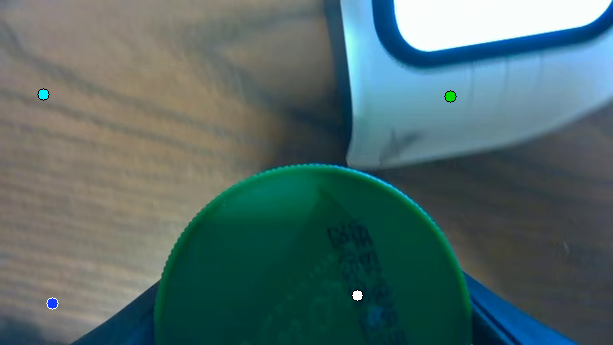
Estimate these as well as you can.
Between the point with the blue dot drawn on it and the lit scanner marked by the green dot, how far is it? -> 7.5 in
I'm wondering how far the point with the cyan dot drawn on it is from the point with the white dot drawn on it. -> 6.8 in
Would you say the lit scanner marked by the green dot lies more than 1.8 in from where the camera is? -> yes
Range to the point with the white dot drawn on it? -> 2.7 in
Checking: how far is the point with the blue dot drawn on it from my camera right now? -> 5.7 in
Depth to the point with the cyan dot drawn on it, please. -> 5.9 in
